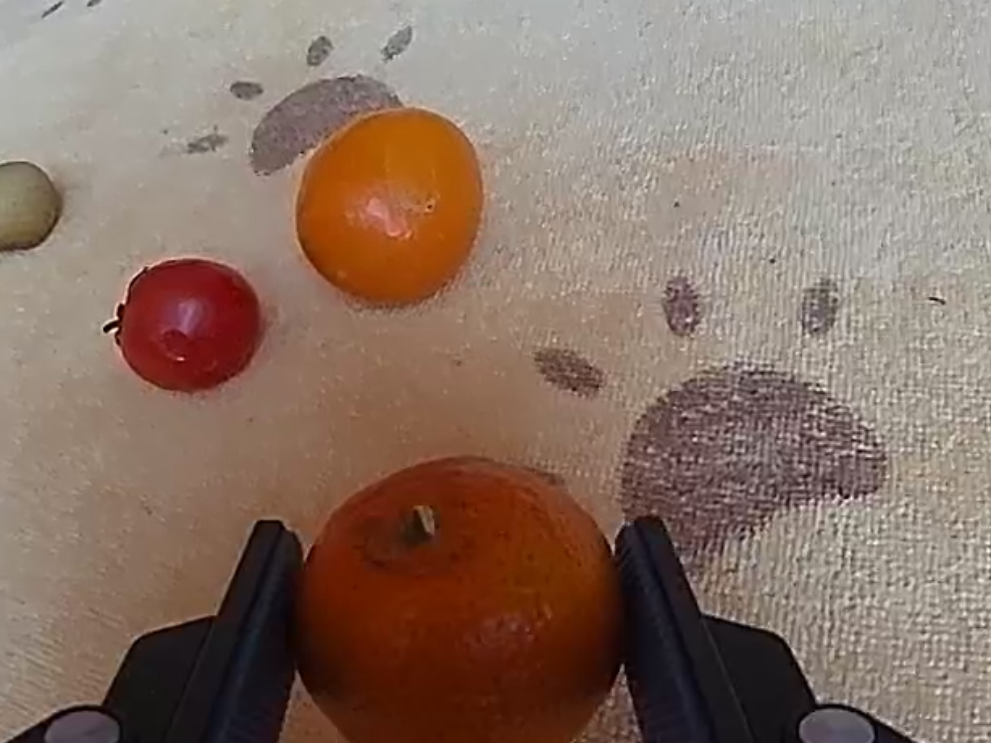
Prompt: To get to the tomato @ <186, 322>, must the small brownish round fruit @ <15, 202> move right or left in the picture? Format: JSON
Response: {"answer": "right"}

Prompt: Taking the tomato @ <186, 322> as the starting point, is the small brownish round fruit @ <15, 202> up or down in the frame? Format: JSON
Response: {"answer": "up"}

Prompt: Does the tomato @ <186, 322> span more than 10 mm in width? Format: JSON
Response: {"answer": true}

